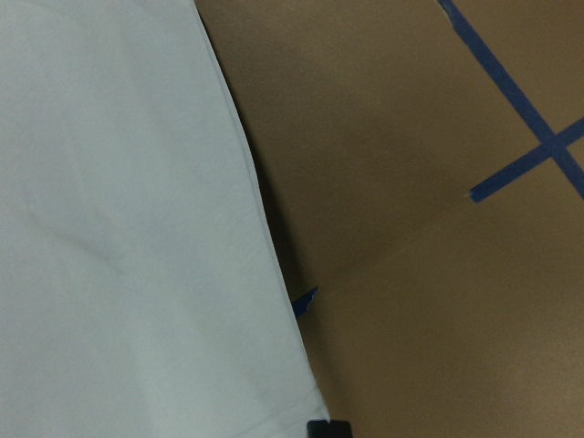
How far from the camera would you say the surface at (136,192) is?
31.4 cm
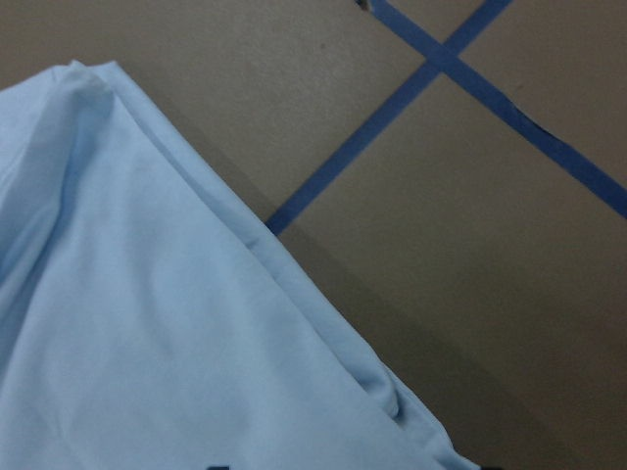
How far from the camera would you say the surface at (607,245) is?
19.4 cm
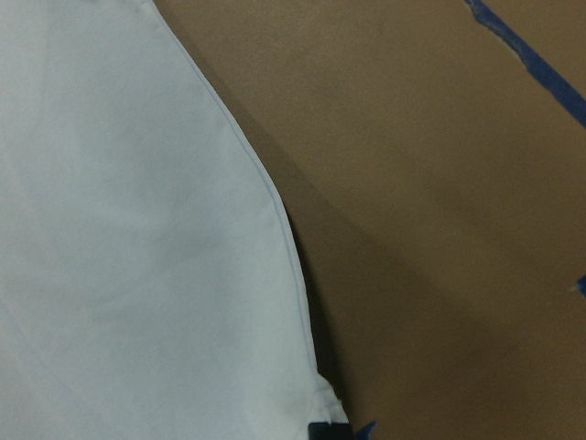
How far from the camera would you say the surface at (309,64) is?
25.5 cm
